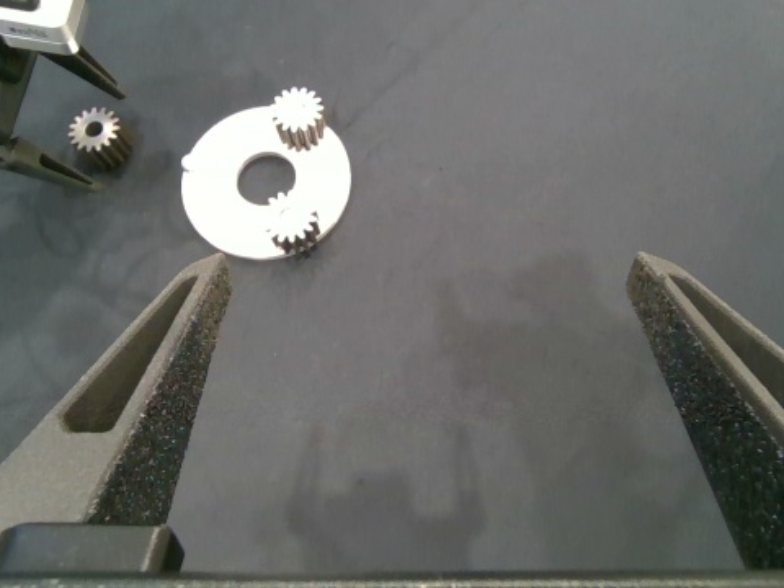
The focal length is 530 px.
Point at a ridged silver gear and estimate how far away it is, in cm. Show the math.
Position in the image: (294, 231)
Edge pixels: (271, 222), (317, 222)
Span in the image = 317 − 271 = 46 px
Actual span ≈ 3.4 cm
Depth = focal length × actual span ÷ span in the image = 530 × 3.4 ÷ 46 = 39.2 cm
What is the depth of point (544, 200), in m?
0.429
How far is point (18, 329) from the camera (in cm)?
40.5
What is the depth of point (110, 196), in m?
0.436
